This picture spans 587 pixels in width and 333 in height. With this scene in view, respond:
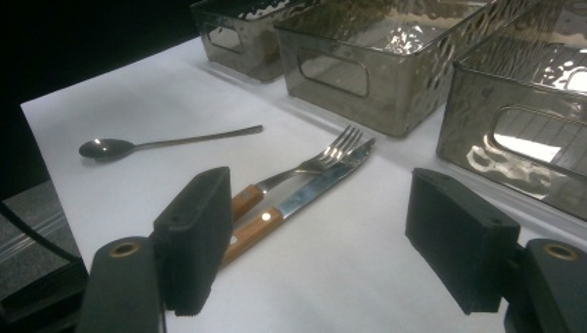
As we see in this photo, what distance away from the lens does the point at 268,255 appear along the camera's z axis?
0.195 metres

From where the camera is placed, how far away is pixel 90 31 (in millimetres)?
1007

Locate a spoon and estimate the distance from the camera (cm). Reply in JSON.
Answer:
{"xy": [165, 143], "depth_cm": 30.6}

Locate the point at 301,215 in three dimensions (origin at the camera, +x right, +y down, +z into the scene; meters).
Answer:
(0.006, 0.035, 0.216)

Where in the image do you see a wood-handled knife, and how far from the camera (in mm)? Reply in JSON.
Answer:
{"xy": [325, 185], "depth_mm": 228}

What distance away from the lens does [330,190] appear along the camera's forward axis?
0.755ft

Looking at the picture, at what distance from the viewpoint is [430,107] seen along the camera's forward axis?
270 mm

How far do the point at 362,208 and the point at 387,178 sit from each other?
0.118 feet

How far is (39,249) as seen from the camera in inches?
45.57

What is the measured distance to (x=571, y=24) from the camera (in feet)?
1.068

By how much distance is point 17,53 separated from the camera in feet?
3.152

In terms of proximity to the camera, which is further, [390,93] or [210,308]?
[390,93]

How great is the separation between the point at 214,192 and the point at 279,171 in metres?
0.170

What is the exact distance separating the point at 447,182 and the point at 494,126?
0.132 meters

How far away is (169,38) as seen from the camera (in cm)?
112.1

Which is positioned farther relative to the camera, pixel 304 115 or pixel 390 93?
pixel 304 115

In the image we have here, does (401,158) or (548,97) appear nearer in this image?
(548,97)

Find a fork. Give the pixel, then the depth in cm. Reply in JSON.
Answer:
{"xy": [325, 163], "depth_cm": 25.1}

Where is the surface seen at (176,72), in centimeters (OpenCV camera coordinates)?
(-17.1, -13.7, 43.9)

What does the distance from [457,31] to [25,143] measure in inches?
58.77
